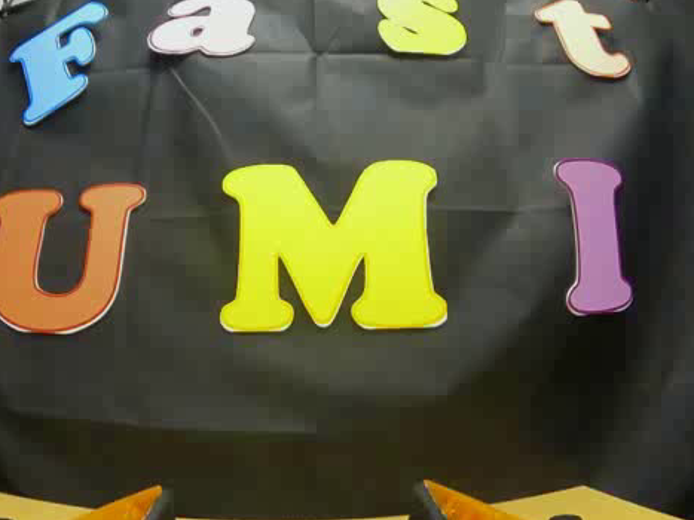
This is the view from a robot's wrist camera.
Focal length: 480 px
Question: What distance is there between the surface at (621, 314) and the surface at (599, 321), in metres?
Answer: About 0.045 metres

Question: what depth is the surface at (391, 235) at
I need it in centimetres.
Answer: About 76.5 centimetres

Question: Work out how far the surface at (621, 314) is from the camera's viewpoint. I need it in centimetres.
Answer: About 73.2 centimetres

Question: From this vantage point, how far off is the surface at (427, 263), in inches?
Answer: About 30.1 inches

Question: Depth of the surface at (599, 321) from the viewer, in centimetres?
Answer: About 74.3 centimetres

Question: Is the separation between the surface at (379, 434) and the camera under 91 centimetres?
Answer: Yes

